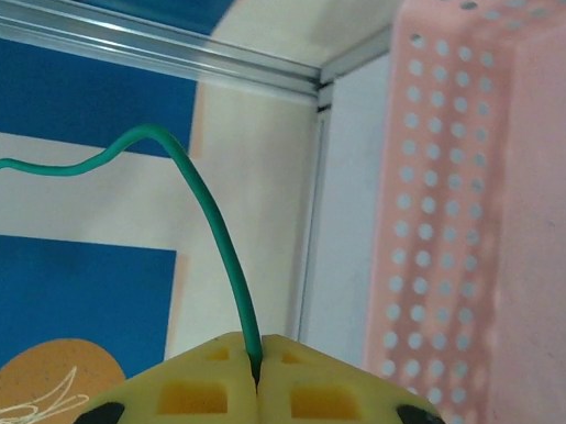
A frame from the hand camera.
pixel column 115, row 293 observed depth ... 19 inches
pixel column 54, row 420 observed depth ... 18 inches
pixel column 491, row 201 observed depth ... 10 inches
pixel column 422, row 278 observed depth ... 9 inches
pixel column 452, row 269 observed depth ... 10 inches
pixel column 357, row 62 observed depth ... 18 inches
